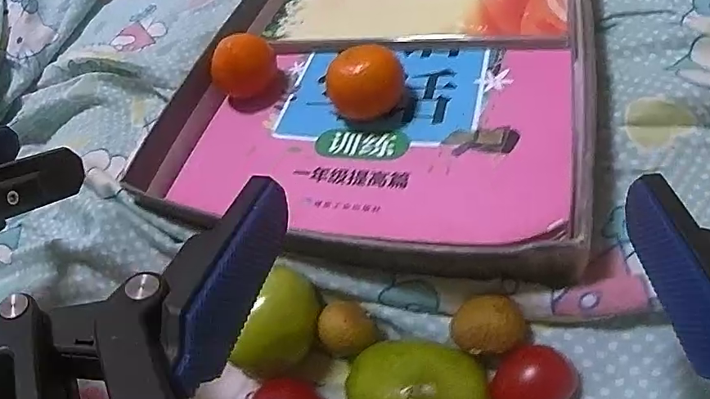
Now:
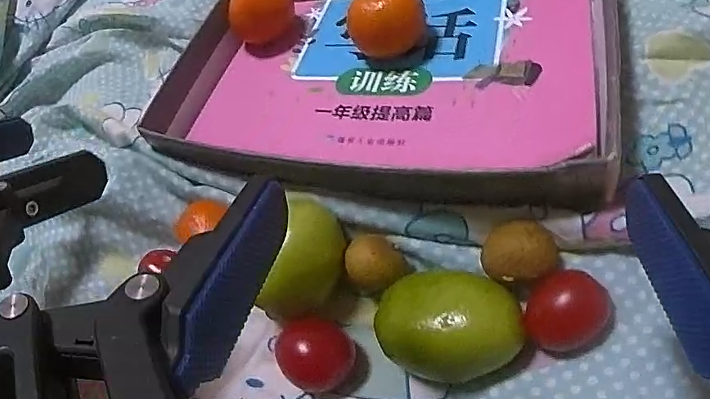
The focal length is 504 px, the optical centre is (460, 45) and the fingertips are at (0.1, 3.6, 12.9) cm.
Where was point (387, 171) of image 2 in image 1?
[361, 239]
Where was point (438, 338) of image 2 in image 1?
out of view
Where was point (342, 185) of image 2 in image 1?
[317, 250]
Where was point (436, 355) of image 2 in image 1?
out of view
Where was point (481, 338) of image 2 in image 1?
out of view
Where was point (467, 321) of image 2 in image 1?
[433, 392]
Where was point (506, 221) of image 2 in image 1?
[477, 295]
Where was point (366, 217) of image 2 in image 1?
[340, 283]
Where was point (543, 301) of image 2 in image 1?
[510, 373]
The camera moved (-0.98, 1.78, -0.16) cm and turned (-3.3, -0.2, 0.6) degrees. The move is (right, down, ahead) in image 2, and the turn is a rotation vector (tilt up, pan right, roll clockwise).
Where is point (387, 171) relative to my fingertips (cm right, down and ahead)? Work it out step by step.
Same point in image 1: (361, 239)
Lens distortion: too large to triangulate
Depth by eye ~ 17.9 cm
Right of the camera ~ -2.7 cm
Down from the camera ~ 4.6 cm
From the fingertips = (right, down, depth) - fingertips = (-2.7, 4.6, 17.9) - (0.1, 3.6, 12.9) = (-2.8, 1.0, 5.0) cm
Between the fingers? no
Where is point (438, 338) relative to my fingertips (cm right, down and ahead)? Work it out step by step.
Same point in image 1: out of view, so can't triangulate
Depth by eye ~ 14.5 cm
Right of the camera ~ -0.7 cm
Down from the camera ~ 9.6 cm
From the fingertips = (right, down, depth) - fingertips = (-0.7, 9.6, 14.5) - (0.1, 3.6, 12.9) = (-0.8, 6.0, 1.6) cm
Between the fingers? no
